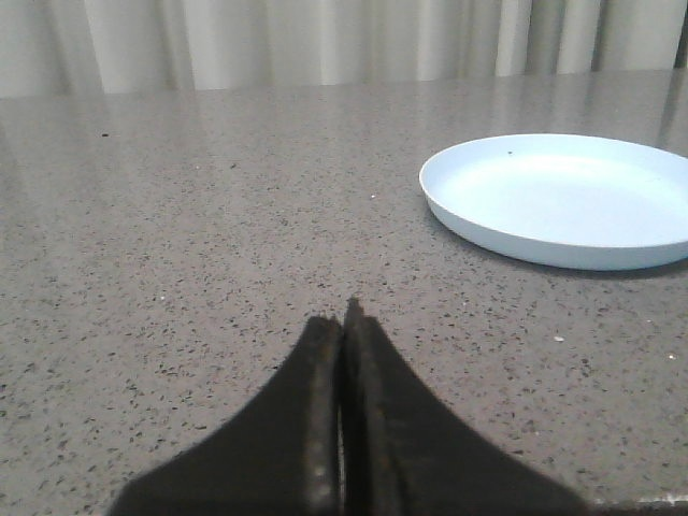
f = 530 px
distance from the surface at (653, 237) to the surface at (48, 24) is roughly 75.8 centimetres
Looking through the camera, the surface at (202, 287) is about 27.7 centimetres away.
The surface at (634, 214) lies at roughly 33.1 centimetres from the camera.
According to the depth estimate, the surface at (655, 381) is 20.5 centimetres from the camera.
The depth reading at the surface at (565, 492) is 6.0 centimetres.
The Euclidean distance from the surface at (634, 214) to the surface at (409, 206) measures 14.0 centimetres.
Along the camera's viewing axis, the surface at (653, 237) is 30.5 centimetres out.
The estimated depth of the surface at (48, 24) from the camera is 71.2 centimetres.
